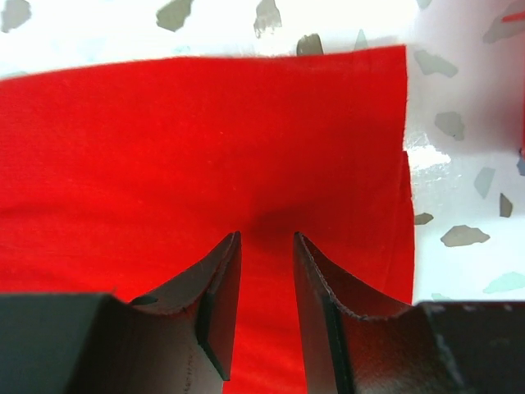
How far forward, along the gripper's axis, is the red cloth seen at (134,163) from the tips of the jaws (cm)?
Answer: About 3.4 centimeters.
To get my fingers lined up with the red cloth seen at (134,163), which way and how far do I move sideways (cm)?
Answer: Left: 6.5 centimeters.
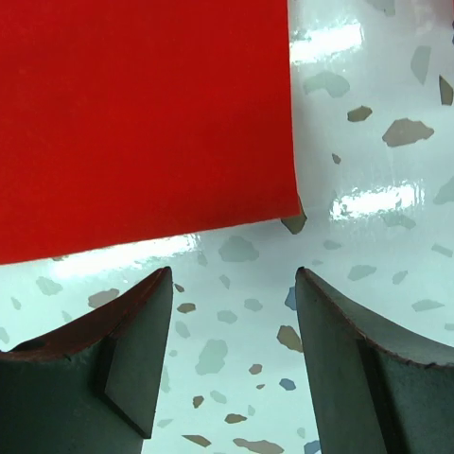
How far forward, along the gripper's axis, is the red cloth seen at (93,123) from the tips of the jaws (cm)?
Answer: About 6.8 centimeters.
To get my fingers lined up with the red cloth seen at (93,123), which way and how far do I move sideways (cm)?
Answer: Left: 6.6 centimeters.
